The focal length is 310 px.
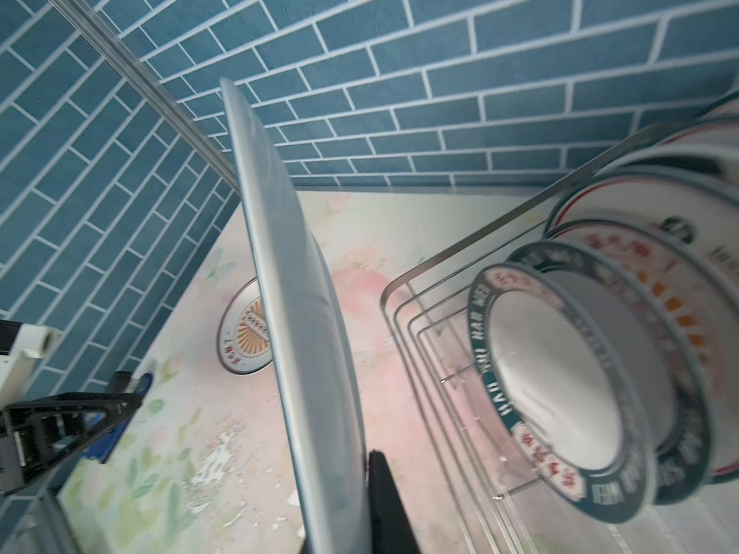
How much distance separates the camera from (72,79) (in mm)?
541

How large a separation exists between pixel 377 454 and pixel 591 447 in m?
0.215

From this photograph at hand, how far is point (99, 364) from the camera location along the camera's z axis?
61.7cm

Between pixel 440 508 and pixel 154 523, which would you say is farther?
pixel 154 523

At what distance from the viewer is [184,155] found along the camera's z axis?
71.3cm

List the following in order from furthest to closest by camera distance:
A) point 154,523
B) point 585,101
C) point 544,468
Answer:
point 154,523 > point 585,101 > point 544,468

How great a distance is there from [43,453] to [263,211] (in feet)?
1.127

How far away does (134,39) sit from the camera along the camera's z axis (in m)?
0.553

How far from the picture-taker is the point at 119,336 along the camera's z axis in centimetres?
64.3

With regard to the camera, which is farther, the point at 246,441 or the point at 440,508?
the point at 246,441

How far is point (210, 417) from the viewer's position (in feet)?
1.607

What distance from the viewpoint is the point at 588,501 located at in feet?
0.741

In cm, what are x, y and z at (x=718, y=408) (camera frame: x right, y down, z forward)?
(18.2, 6.5, 17.0)

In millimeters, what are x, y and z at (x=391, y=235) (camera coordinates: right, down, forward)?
(35, -62, 520)

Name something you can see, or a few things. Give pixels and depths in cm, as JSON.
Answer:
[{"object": "rack", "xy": [412, 307], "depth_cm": 44.1}]

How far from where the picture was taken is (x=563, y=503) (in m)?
0.283

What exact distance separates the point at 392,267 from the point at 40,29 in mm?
684

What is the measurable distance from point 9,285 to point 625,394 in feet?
2.690
